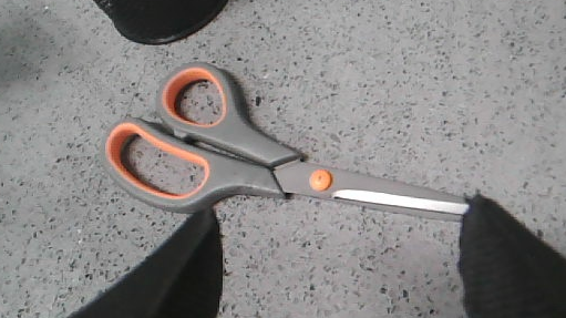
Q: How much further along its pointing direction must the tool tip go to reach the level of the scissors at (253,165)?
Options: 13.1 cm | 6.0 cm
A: 13.1 cm
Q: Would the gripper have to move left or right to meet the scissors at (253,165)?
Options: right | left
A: left
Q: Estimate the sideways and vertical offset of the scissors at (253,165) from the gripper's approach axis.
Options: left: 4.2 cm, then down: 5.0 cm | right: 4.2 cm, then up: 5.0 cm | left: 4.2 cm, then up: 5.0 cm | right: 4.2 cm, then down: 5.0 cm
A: left: 4.2 cm, then down: 5.0 cm
